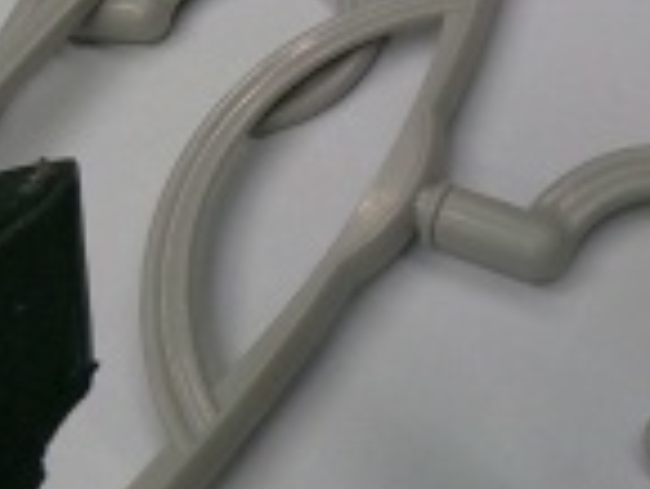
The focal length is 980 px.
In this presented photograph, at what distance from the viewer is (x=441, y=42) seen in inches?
8.45

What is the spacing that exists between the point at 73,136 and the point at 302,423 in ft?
0.300

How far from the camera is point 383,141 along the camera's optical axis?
21.0 centimetres

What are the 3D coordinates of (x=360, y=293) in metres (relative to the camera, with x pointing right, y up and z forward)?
(0.007, -0.009, 0.191)

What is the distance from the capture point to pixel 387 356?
18.4 centimetres

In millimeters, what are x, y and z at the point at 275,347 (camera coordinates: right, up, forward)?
(-8, -18, 180)

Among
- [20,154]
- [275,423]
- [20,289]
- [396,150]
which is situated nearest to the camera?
[20,289]

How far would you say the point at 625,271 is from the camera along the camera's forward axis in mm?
183

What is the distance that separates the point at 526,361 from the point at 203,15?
4.73 inches

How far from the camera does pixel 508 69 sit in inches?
8.47

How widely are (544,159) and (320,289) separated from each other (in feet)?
0.182

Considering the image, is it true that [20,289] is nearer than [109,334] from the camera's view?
Yes

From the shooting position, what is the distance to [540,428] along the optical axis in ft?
0.560

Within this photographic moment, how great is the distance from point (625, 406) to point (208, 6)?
0.460 feet

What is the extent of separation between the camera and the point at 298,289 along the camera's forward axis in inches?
7.66

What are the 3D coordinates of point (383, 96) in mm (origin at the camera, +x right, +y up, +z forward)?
(13, 33, 217)

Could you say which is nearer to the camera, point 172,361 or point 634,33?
point 172,361

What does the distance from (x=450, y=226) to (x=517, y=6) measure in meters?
0.070

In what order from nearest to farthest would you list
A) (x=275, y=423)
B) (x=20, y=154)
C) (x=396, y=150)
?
1. (x=275, y=423)
2. (x=396, y=150)
3. (x=20, y=154)

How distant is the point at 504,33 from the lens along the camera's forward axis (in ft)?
0.726

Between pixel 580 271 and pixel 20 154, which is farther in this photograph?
pixel 20 154

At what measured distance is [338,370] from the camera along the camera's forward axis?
0.604ft

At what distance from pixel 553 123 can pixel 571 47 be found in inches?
0.90
